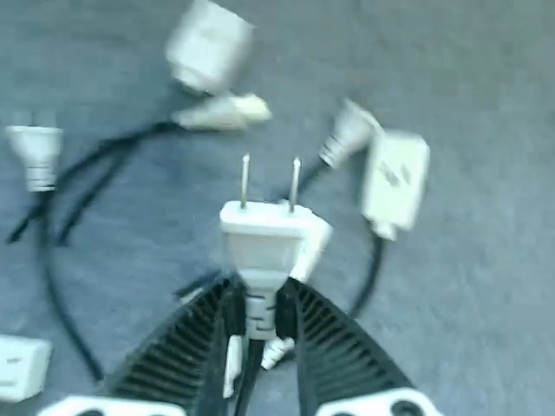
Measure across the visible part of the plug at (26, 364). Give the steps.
True span ~ 3.1 cm
Edge pixels: (26, 338), (26, 399)
Span in the image = 399 - 338 = 61 px
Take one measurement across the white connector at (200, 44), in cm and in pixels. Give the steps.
True span ~ 4.7 cm
Edge pixels: (175, 31), (239, 66)
Span in the image = sqrt((239 - 175)**2 + (66 - 31)**2) = 73 px
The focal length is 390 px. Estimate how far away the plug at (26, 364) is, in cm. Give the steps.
Distance from the camera = focal length * true span / span in the image = 390 * 3.1 / 61 = 19.8 cm
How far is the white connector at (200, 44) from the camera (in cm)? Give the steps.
Distance from the camera = focal length * true span / span in the image = 390 * 4.7 / 73 = 25.1 cm
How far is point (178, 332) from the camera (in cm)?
9.6
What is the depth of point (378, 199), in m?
0.23
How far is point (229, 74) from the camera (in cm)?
24.5
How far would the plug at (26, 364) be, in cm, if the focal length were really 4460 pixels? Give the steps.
Distance from the camera = focal length * true span / span in the image = 4460 * 3.1 / 61 = 226.7 cm
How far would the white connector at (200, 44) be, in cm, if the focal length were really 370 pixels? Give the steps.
Distance from the camera = focal length * true span / span in the image = 370 * 4.7 / 73 = 23.8 cm
